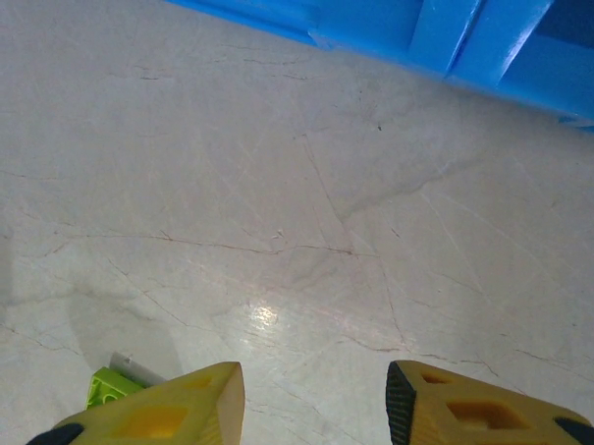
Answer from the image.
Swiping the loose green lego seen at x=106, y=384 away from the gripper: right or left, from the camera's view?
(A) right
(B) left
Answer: B
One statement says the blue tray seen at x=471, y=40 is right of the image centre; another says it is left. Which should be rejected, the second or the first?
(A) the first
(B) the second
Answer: B
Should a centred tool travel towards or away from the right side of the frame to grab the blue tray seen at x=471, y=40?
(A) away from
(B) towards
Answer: B
